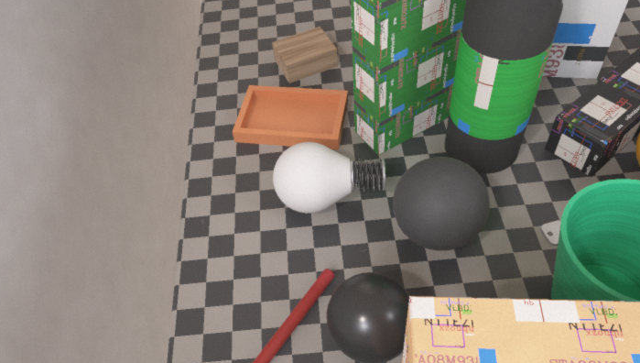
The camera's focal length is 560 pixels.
Operator: Which has the lower depth value, the tray at column 291, row 116 or the ball at column 440, row 203?
Robot: ball
Operator: Checking: how far is the bulb at column 321, row 177 from my camera right now? (Unit: cm)
Robot: 41.2
Operator: The point at column 496, row 355 is it farther from camera than the block at column 305, row 54? (yes/no)
Robot: No.
Operator: What distance is there between the bulb at column 321, row 177 and the ball at column 440, row 203? (Unit: cm)
Robot: 8.9
Operator: How far from the tray at column 291, row 116 is the block at column 305, row 54? (Unit: cm)
Robot: 6.9
Operator: Need to know how much deeper the point at column 342, row 267 is than the point at column 492, row 334. (Unit: cm)
Robot: 20.2
Operator: From the camera, how far is the point at column 618, row 282? (Unit: cm)
Robot: 39.1
Operator: Does the gap between the lens and the point at column 445, row 68 exceed 100 cm? (yes/no)
Robot: No.
